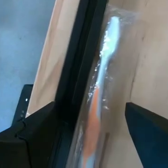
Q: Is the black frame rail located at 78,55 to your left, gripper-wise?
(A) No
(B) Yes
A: B
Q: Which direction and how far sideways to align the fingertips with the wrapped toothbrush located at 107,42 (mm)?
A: right by 13 mm
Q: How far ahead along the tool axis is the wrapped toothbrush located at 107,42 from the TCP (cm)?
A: 2.8 cm
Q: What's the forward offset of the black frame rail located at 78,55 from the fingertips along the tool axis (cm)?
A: 2.0 cm
